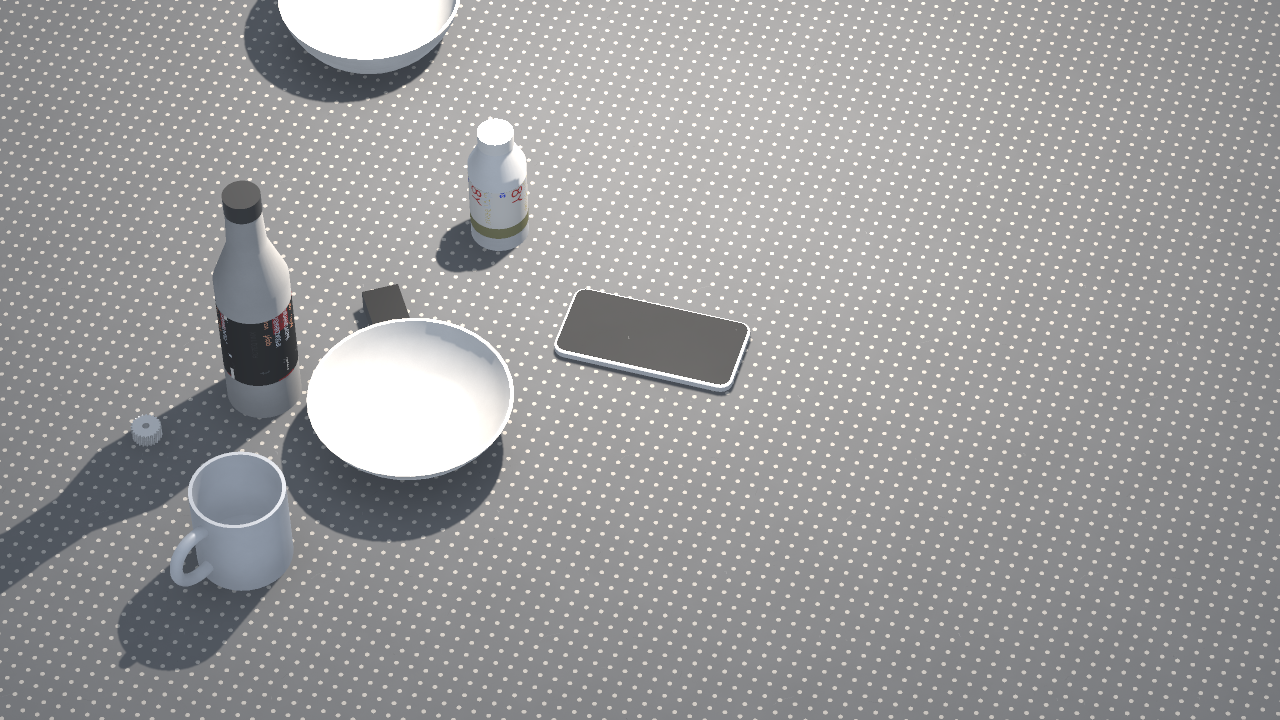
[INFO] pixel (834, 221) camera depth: 3.4 m
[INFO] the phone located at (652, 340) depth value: 3.3 m
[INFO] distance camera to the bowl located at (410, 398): 3.2 m
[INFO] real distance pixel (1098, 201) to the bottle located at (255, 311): 0.7 m
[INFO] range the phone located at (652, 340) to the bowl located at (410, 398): 0.2 m
